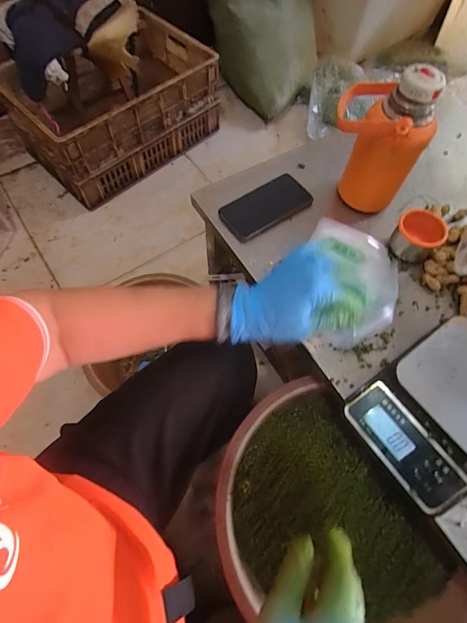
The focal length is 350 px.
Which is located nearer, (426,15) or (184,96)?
(184,96)

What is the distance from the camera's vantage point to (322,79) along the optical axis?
1606 mm

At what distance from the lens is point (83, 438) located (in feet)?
1.530

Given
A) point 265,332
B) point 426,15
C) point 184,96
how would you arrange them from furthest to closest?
point 426,15 → point 184,96 → point 265,332

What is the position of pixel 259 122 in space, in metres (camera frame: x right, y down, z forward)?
(0.104, -0.768, 1.406)

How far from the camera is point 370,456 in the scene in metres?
0.486

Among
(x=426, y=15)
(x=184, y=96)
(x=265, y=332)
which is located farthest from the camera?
(x=426, y=15)

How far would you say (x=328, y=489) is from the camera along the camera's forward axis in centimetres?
48.4

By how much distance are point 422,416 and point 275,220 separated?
1.179 ft

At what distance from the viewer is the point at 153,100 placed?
108.7 centimetres

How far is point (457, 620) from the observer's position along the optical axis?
43.8cm

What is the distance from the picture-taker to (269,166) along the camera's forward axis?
63.8 cm

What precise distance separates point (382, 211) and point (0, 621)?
0.655m

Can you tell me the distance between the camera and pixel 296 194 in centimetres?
60.1

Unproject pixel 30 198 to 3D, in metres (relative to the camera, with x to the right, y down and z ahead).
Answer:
(-0.736, -0.410, 1.254)

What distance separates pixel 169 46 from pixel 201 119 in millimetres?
281

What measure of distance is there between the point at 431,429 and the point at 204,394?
275 millimetres

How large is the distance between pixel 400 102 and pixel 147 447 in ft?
1.841

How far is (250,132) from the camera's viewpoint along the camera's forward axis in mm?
1400

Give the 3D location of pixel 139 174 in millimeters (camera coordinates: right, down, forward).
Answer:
(-340, -495, 1247)

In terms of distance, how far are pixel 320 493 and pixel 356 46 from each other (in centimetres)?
187.8

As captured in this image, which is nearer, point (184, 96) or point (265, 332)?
point (265, 332)

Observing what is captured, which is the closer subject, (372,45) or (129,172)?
(129,172)
